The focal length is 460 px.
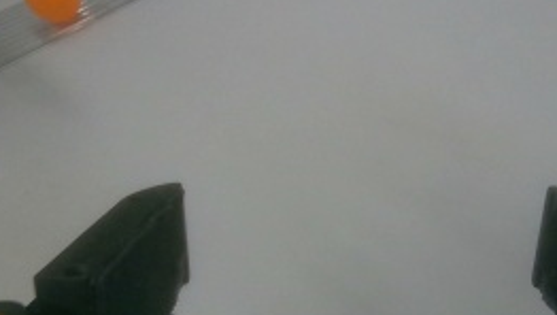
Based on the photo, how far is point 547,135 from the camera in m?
0.24

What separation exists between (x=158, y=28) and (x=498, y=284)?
1.018 feet

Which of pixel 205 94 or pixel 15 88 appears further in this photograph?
pixel 15 88

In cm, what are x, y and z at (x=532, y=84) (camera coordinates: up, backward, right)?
(4.5, -27.0, 15.5)

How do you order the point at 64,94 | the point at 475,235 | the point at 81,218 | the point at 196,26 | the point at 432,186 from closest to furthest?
the point at 475,235, the point at 432,186, the point at 81,218, the point at 64,94, the point at 196,26

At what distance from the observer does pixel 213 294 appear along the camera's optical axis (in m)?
0.20

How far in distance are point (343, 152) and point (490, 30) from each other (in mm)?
153

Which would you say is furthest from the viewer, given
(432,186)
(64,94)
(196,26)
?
(196,26)

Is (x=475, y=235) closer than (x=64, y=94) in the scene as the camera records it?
Yes

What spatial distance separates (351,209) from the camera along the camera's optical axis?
226 mm

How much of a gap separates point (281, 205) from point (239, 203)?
2.2 centimetres

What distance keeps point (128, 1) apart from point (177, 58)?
110 millimetres

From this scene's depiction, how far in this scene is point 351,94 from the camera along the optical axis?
0.29m

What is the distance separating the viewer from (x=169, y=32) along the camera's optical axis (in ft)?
1.22

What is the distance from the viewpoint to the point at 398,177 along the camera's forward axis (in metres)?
0.23

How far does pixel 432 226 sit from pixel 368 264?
0.121ft

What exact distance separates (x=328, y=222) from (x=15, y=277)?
0.15m

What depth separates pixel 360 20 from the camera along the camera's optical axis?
346mm

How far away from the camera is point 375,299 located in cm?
19.1

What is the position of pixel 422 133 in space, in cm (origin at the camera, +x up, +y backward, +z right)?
(1.4, -25.5, 8.1)

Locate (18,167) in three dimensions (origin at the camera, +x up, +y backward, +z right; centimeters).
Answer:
(-0.6, -28.5, -15.3)

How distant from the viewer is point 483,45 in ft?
0.99

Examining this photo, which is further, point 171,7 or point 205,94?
point 171,7
